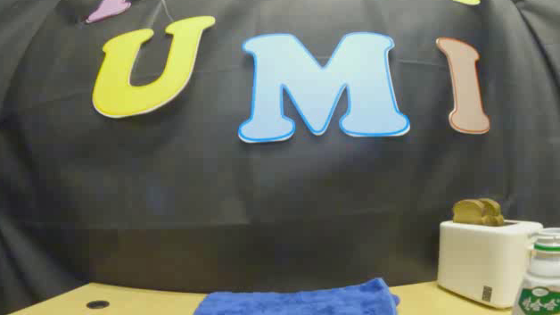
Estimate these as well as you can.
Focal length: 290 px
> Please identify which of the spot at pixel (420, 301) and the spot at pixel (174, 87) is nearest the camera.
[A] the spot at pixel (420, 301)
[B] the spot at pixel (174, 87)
[A]
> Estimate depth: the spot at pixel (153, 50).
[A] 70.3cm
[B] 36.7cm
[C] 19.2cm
[A]
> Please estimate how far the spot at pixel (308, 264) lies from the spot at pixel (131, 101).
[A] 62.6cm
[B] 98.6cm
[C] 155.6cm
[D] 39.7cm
[A]
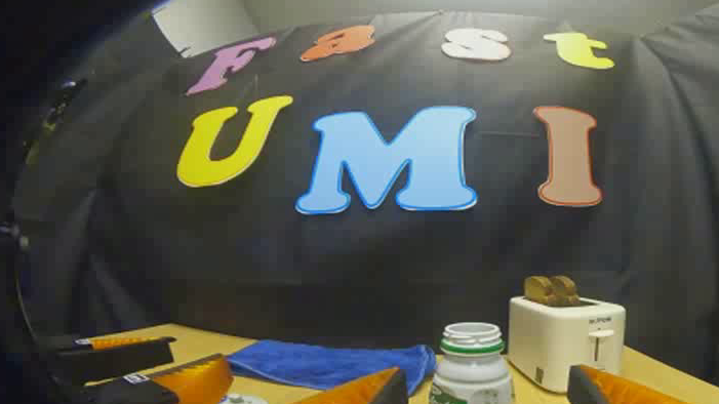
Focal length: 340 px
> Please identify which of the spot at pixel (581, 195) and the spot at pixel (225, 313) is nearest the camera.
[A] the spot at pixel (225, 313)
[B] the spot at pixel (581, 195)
[B]
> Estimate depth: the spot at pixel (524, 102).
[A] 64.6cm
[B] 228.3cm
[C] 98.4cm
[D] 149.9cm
[A]
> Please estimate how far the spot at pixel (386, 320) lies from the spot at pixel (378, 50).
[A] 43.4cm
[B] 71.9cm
[B]
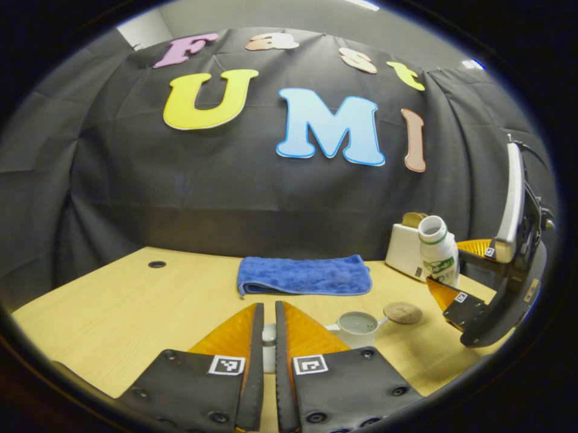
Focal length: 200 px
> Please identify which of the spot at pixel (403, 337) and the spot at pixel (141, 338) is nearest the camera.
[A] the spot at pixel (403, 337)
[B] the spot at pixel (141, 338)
[B]
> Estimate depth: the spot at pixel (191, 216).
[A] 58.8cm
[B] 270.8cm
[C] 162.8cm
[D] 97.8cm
[A]
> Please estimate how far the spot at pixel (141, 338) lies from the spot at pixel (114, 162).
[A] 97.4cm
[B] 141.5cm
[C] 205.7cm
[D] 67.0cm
[D]
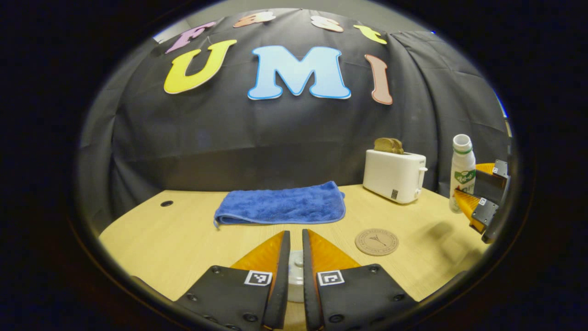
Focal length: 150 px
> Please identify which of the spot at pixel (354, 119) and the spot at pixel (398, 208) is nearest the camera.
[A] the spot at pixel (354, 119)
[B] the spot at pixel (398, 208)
[B]
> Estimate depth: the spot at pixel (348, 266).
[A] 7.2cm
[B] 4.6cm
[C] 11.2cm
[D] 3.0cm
[A]
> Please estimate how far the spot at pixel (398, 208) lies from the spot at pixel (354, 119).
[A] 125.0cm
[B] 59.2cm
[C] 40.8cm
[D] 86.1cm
[C]
